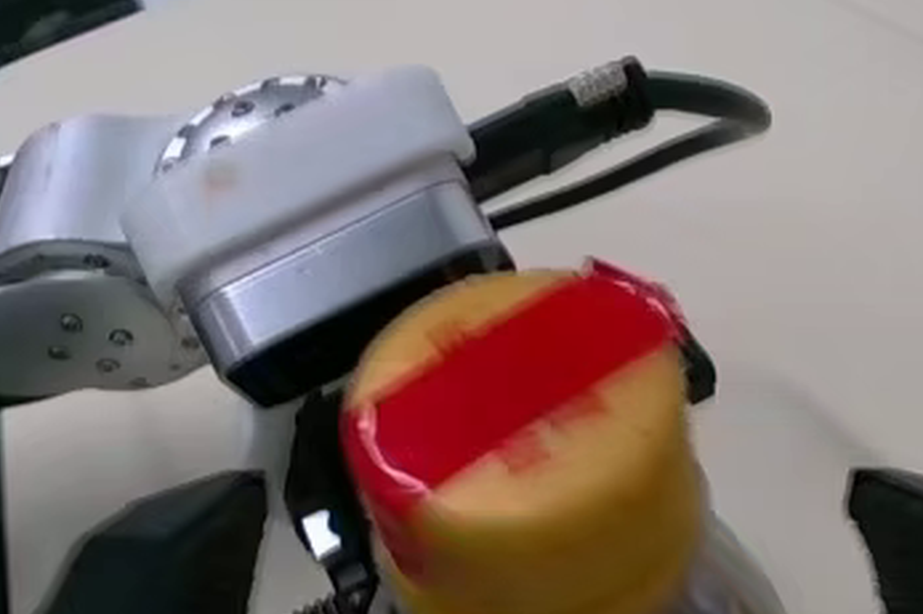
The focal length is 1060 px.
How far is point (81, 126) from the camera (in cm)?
25.5
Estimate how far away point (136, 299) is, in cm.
24.0
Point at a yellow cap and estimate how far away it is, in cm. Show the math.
Position in the image: (514, 423)
Opposite edges: (362, 491), (686, 444)
Size in the image = √((686 − 362)² + (491 − 444)²) = 327 px
Real size ≈ 2.6 cm
Distance from the camera = focal length × real size / size in the image = 1060 × 2.6 / 327 = 8.4 cm
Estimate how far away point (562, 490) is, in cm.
7.8
